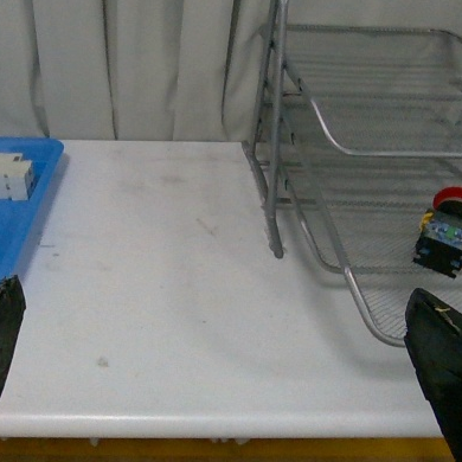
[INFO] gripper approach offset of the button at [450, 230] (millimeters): 219
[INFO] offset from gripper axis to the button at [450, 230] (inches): 8.4 right, then 5.6 down
